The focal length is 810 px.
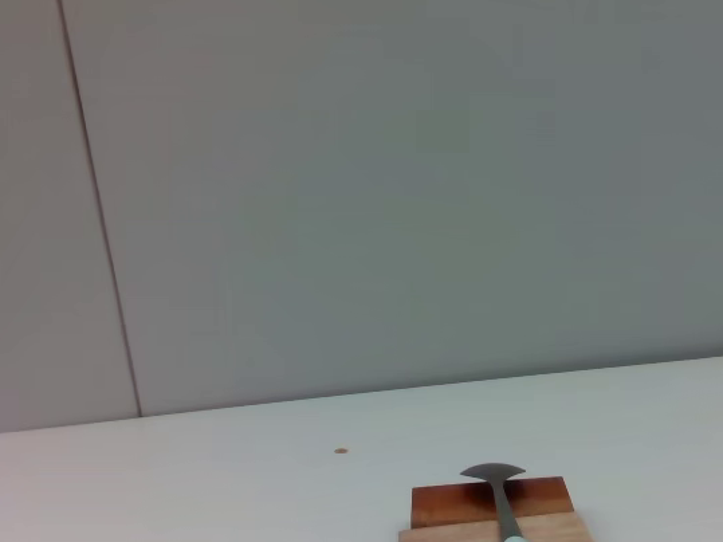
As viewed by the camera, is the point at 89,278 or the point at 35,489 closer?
the point at 35,489

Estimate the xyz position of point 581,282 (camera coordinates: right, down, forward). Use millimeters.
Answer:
(132, 7, 491)

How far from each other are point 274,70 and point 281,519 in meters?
0.25

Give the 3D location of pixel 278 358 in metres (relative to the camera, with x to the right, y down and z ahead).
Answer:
(-0.052, 0.055, 0.510)

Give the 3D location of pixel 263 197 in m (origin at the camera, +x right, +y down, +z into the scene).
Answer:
(-0.058, -0.043, 0.485)

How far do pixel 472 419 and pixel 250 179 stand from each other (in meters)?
0.19

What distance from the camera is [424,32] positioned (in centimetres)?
45.8

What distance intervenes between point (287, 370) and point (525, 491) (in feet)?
0.73

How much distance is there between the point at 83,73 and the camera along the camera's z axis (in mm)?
470

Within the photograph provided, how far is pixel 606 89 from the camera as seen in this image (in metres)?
0.46

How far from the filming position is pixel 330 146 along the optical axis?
0.48 m

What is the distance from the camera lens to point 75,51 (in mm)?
467

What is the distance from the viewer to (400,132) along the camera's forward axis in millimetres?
472

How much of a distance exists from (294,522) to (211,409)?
175 mm

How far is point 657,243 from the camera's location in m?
0.48

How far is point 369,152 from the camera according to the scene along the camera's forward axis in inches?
18.72

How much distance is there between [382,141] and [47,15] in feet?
0.66

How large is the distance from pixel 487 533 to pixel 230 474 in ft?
0.60

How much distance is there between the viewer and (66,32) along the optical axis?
0.47 m

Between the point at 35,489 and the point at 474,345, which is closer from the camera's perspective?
the point at 35,489
